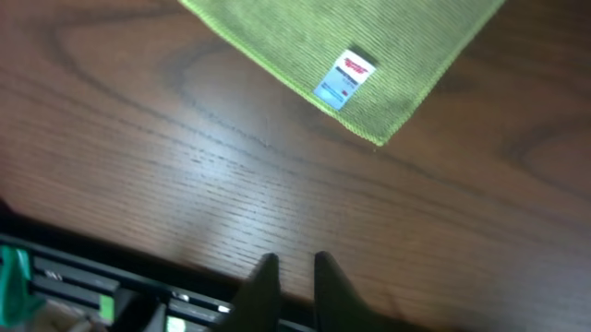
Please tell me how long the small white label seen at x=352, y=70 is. 1.4 inches.
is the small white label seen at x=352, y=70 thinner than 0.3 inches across Nope.
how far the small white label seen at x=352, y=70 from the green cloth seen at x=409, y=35 1.5 inches.
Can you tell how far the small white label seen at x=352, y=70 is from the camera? 7.5 inches.
